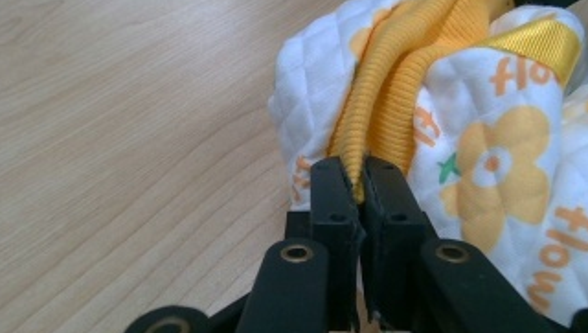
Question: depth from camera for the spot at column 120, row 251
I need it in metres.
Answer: Its depth is about 0.16 metres.

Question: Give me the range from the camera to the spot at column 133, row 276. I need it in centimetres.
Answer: Close to 15 centimetres.

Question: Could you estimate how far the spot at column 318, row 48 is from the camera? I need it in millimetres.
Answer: 116 millimetres.

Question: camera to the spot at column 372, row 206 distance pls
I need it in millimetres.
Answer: It's 82 millimetres away.

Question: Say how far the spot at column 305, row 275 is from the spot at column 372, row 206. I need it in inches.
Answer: The distance is about 1 inch.

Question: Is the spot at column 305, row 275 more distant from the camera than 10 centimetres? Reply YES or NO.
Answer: NO.

